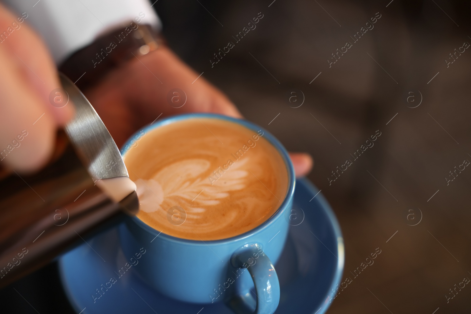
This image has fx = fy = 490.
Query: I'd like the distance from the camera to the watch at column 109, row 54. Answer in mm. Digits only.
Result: 322
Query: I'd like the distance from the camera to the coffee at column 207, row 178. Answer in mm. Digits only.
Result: 239
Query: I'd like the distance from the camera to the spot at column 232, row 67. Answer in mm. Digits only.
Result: 402
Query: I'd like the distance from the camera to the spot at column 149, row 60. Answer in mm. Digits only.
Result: 342
